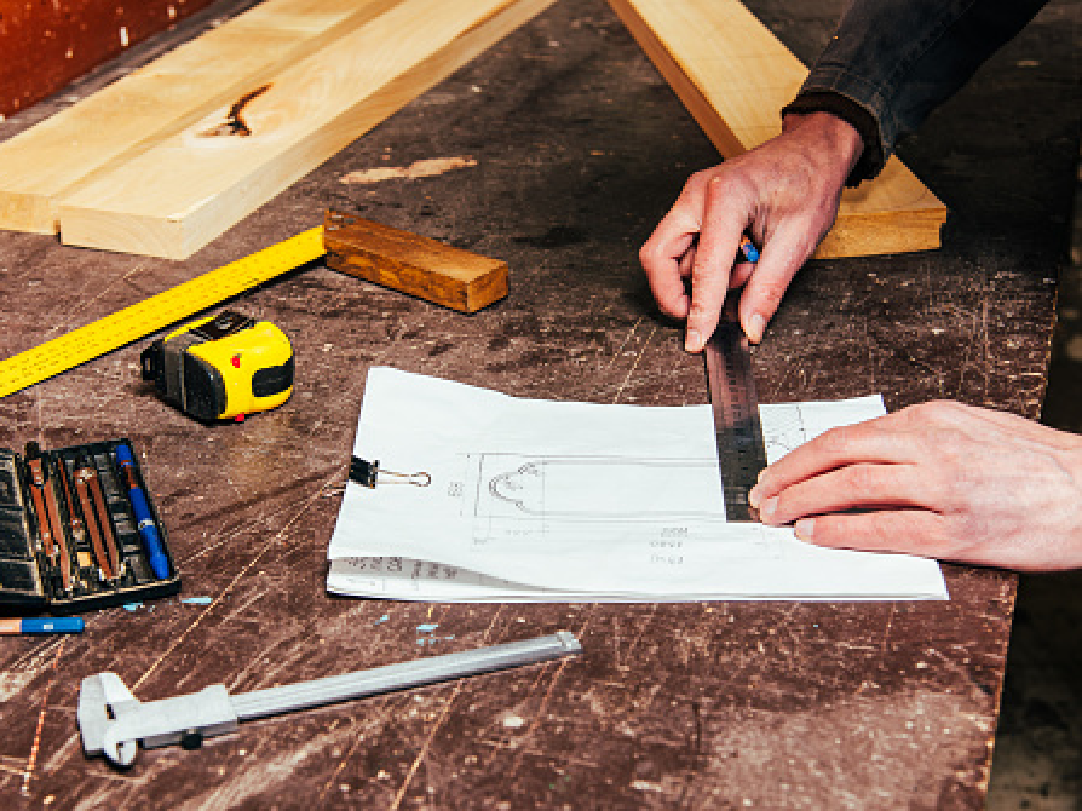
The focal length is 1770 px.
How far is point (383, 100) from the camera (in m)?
1.328
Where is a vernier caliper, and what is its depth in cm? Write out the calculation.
Location: (223, 710)
Edges: (83, 729), (582, 647)
Span in the image = √((582 − 83)² + (729 − 647)²) = 506 px
Physical span ≈ 21.1 cm
Distance = focal length × physical span ÷ span in the image = 1770 × 21.1 ÷ 506 = 73.8 cm
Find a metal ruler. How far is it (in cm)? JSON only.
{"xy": [114, 328], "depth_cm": 103.0}
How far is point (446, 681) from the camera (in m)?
0.768
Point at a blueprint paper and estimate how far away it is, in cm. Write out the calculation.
Location: (579, 504)
Edges: (352, 485), (937, 567)
Span in the image = √((937 − 352)² + (567 − 485)²) = 591 px
Physical span ≈ 28.6 cm
Distance = focal length × physical span ÷ span in the image = 1770 × 28.6 ÷ 591 = 85.7 cm
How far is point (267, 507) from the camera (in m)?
0.879
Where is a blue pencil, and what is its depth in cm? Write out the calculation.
Location: (141, 514)
Edges: (119, 446), (163, 579)
Span in the image = √((163 − 119)² + (579 − 446)²) = 140 px
Physical span ≈ 6.5 cm
Distance = focal length × physical span ÷ span in the image = 1770 × 6.5 ÷ 140 = 82.2 cm
